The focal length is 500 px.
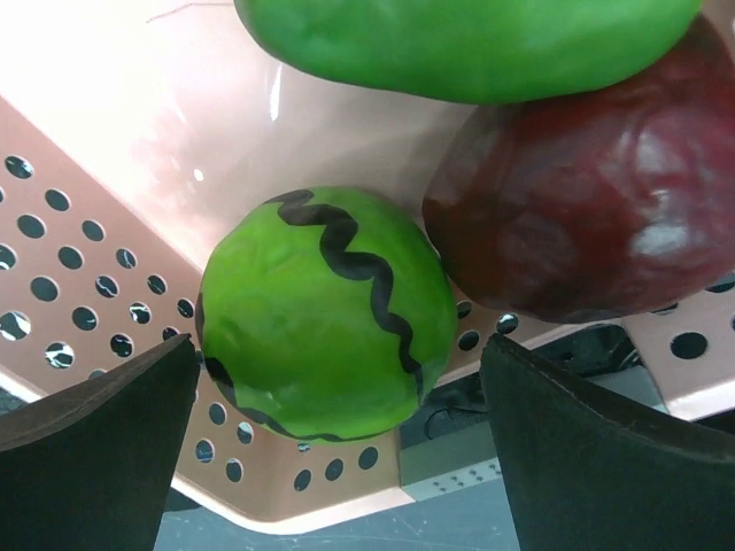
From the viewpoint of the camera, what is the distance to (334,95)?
16.0 centimetres

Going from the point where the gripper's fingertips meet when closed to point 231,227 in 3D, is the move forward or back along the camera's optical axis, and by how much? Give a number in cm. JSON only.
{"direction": "forward", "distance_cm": 4.5}

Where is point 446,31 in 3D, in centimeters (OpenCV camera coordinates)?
(1.4, -4.3, 8.8)

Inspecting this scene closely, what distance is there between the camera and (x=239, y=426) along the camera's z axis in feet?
0.613

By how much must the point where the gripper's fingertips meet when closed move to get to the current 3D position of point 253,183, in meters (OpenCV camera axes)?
(-0.033, -0.054, 0.033)

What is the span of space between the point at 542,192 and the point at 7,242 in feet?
0.493

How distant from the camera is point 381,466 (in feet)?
0.554

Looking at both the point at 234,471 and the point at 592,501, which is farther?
the point at 234,471

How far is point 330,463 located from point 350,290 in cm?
8.5

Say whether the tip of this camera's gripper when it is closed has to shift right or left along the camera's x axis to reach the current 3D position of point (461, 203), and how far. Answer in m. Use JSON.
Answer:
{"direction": "right", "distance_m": 0.033}

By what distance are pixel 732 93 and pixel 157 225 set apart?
0.592 feet

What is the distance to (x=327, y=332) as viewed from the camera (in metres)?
0.126

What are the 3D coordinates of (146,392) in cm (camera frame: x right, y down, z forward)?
(-5.0, 2.6, 10.9)

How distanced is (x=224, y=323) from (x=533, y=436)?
0.080 metres

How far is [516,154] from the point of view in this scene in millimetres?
115

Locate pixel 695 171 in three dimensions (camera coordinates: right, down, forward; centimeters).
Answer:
(6.5, -2.1, 10.1)

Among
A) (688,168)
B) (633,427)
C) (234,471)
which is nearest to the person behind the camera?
(633,427)

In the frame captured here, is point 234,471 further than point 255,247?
Yes

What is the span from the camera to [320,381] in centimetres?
12.8

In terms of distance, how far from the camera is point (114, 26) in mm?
149

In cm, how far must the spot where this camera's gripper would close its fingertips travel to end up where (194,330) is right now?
7.2

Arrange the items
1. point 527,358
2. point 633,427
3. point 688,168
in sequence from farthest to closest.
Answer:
point 527,358, point 688,168, point 633,427

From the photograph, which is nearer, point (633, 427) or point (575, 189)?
point (633, 427)

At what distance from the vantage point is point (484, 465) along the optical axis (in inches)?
5.98

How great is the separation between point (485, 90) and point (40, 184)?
0.481 feet

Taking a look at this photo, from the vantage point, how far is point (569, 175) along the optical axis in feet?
0.359

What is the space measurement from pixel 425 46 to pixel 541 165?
1.54 inches
